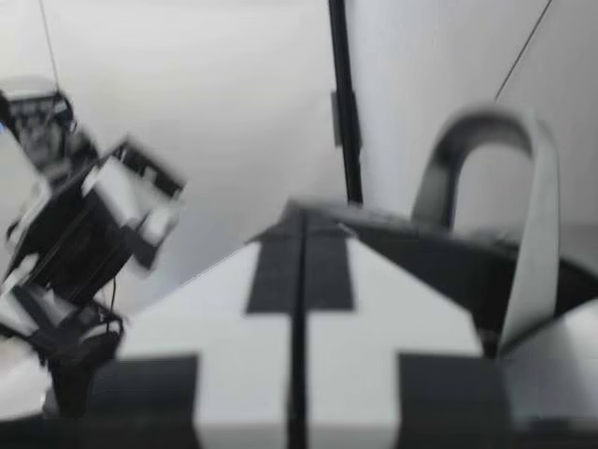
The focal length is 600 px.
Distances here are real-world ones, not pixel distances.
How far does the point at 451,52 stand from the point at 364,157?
0.29m

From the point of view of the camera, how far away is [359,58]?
916mm

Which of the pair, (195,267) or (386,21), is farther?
(195,267)

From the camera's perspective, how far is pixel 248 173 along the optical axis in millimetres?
1032

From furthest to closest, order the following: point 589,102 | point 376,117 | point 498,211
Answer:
point 376,117
point 498,211
point 589,102

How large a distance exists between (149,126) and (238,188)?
0.19m

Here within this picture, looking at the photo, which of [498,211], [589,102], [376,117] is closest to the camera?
[589,102]

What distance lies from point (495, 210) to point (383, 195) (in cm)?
25.9

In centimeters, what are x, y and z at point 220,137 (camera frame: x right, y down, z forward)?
(-13.1, -16.5, 102.7)

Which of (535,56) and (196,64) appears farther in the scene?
(196,64)

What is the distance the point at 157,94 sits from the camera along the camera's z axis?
102.4cm

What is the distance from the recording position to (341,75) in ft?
3.09

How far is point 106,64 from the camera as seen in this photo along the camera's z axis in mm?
1024

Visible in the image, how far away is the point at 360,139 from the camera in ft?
3.12

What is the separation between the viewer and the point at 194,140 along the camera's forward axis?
1035mm

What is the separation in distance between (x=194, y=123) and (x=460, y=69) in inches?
20.12

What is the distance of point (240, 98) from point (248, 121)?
3.9 centimetres

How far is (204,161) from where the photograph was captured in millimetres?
1042

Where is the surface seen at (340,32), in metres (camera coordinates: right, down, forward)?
(0.070, -0.317, 0.940)

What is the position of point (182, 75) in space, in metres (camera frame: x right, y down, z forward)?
(-0.193, -0.267, 1.010)

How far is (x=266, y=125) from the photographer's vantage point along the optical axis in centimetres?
101.0

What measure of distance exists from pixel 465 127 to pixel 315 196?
681 mm

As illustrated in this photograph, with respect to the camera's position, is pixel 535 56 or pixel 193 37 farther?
pixel 193 37
